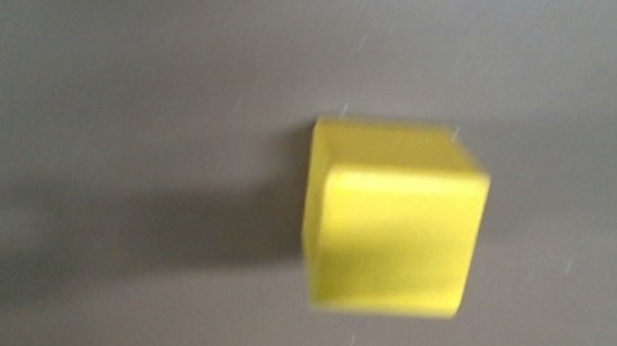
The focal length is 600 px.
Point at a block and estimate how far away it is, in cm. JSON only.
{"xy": [397, 194], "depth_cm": 18.5}
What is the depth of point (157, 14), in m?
0.211
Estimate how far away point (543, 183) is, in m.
0.241
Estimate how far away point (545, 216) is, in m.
0.247
